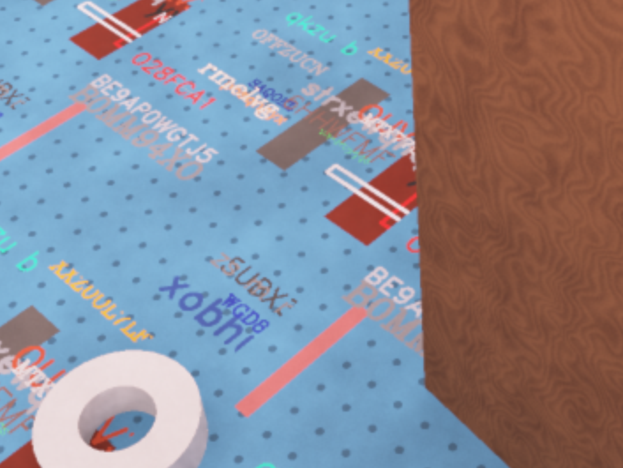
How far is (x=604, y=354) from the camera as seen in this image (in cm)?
36.4

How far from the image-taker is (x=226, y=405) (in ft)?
1.68

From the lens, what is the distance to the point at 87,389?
0.50 metres

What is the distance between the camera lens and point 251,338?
535 millimetres

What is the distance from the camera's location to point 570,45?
0.30 metres

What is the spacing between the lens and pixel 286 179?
1.978 ft

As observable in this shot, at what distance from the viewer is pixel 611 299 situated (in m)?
0.34

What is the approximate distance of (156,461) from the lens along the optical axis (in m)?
0.47
